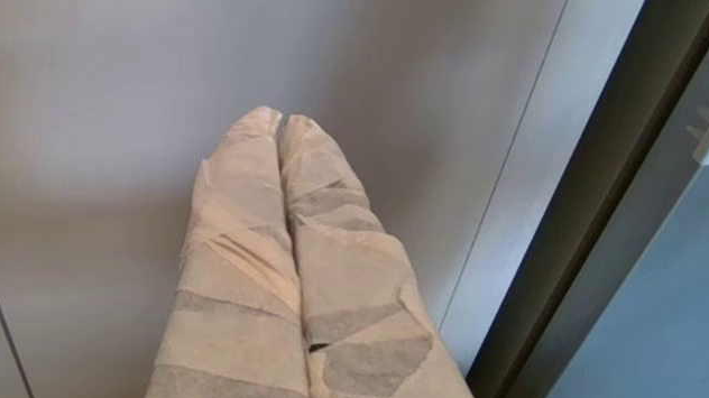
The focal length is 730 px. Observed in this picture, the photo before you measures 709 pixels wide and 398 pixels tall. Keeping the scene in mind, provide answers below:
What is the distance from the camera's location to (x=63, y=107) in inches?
17.94

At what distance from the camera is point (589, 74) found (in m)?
0.625

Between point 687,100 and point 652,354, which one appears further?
point 652,354

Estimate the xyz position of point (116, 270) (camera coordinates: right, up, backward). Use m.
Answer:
(-0.203, -0.061, -0.599)

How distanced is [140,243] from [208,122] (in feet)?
0.450

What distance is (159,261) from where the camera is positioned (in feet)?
2.004

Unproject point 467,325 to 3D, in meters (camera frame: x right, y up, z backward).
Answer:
(0.122, -0.144, -0.888)

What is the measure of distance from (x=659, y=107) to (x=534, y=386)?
0.399 m

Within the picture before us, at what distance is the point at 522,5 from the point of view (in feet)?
1.771

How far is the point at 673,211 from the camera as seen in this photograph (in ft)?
2.165

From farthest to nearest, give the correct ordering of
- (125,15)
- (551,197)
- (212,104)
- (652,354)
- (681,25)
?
(652,354)
(551,197)
(681,25)
(212,104)
(125,15)

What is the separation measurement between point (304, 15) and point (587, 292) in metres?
0.449

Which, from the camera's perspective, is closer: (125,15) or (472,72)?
(125,15)

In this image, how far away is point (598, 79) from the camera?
2.071 feet

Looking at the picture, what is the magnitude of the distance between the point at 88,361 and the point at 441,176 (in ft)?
1.242

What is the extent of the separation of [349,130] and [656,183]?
0.269 metres

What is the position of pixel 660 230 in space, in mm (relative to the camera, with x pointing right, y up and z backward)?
(249, -25, -677)

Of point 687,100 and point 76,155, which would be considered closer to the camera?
point 76,155

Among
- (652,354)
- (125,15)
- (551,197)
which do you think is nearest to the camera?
(125,15)

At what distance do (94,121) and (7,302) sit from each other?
0.210 metres

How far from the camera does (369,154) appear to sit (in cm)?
60.1

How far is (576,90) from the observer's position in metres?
0.634

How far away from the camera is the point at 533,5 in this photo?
544 mm
